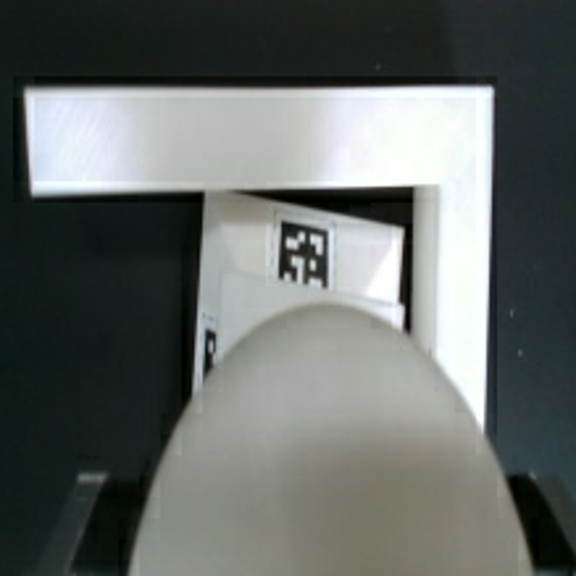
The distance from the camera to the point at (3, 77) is 17.6cm.
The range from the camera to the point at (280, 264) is 17.1cm.
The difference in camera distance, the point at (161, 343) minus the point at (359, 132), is 3.5cm.
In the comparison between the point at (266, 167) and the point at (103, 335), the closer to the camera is the point at (266, 167).
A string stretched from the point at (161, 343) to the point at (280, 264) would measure 6.0cm.
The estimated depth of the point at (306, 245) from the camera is 17.3cm.
